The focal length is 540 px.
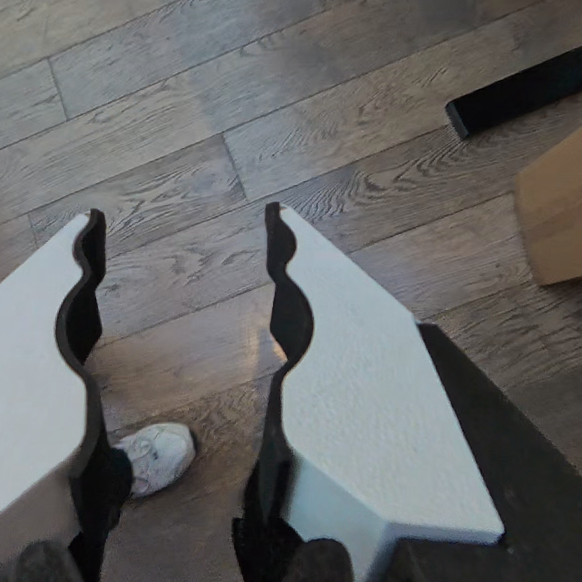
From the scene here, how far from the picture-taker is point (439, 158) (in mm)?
1113

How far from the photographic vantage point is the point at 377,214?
1099 mm

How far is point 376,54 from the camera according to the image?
3.722ft

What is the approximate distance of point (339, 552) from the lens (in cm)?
6.4

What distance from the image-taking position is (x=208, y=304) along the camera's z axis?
1.07 meters

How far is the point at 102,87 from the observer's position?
3.673 feet

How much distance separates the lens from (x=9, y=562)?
0.06 meters

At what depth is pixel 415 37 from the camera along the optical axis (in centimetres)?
113.9

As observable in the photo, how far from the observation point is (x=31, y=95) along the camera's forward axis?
3.653ft
